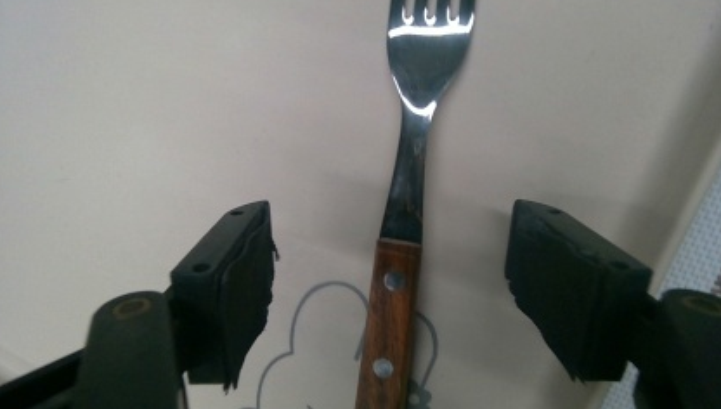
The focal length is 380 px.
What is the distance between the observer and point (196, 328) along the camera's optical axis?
6.6 centimetres

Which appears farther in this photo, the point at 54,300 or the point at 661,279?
the point at 54,300

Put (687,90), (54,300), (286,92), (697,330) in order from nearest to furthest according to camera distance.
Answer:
(697,330), (687,90), (286,92), (54,300)

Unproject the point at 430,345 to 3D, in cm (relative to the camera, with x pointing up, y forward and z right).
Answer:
(-4.5, 12.1, 2.2)

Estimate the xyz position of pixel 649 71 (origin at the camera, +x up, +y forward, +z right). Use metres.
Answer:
(0.035, 0.099, 0.077)

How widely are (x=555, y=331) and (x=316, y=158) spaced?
8.4cm

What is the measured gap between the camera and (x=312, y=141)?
12.4 centimetres

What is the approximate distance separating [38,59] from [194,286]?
150mm

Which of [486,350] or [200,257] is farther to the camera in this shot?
[486,350]

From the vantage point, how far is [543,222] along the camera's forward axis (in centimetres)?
7.9

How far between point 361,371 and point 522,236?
0.174 ft

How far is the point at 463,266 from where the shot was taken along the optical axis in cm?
11.6

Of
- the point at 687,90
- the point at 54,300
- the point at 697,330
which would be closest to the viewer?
the point at 697,330

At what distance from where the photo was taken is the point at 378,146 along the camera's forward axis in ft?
0.392

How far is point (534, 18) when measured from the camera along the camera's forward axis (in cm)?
10.5

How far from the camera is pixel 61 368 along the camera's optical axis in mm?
58

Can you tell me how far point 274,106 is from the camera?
12.7 cm

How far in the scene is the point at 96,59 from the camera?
0.467ft

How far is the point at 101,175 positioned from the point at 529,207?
15.3cm

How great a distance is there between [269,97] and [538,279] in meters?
0.098

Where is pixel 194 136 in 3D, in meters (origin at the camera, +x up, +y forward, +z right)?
(0.025, 0.135, -0.060)

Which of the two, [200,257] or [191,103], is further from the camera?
[191,103]
